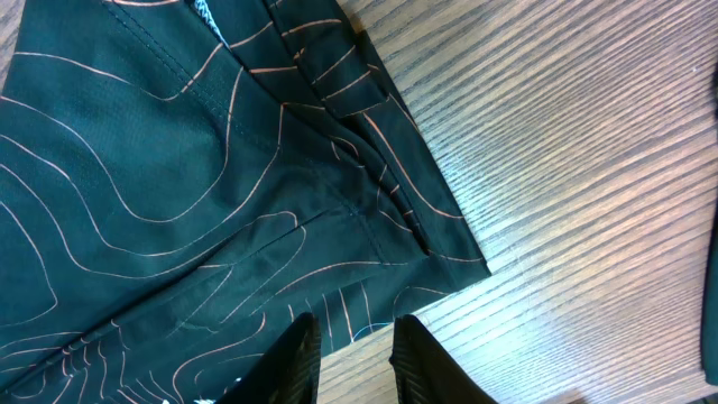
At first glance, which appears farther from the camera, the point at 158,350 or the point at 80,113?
the point at 158,350

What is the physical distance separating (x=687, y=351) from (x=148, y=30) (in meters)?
0.360

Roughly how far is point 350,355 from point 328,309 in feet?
0.158

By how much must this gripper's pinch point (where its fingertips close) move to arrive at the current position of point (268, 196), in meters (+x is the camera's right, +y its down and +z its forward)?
(-0.036, -0.036, 0.057)

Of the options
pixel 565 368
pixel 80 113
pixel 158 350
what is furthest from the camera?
pixel 565 368

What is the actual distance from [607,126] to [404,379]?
143mm

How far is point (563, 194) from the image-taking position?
0.567 ft

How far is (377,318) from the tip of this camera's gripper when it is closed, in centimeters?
10.7

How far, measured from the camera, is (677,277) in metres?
0.210

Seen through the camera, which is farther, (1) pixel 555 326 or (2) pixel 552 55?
(1) pixel 555 326

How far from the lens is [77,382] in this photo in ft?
0.671

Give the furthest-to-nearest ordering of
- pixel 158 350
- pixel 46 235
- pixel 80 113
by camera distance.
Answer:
1. pixel 158 350
2. pixel 46 235
3. pixel 80 113

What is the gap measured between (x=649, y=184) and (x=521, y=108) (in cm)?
8.4

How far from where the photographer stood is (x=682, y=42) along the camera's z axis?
0.461ft

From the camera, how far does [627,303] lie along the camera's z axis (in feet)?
0.715

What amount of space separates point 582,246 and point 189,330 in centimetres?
21.0

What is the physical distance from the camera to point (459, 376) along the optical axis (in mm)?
61

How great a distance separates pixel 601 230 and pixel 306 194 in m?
0.153

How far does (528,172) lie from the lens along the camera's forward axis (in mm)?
165

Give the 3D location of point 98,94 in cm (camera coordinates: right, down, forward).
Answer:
(-8.5, -3.5, 11.8)

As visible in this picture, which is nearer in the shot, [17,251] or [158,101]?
[158,101]

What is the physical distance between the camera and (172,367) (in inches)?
8.25

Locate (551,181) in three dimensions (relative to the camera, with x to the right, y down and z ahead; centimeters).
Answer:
(9.1, -0.9, 16.9)

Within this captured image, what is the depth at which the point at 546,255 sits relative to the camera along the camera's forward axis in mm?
192

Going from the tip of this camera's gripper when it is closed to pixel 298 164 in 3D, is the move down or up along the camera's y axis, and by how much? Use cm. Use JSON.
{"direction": "up", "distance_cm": 4.9}

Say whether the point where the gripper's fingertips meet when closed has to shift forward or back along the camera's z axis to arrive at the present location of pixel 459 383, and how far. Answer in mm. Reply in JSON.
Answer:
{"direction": "back", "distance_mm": 36}

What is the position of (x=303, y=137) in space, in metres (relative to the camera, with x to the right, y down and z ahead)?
(-0.019, -0.023, 0.133)
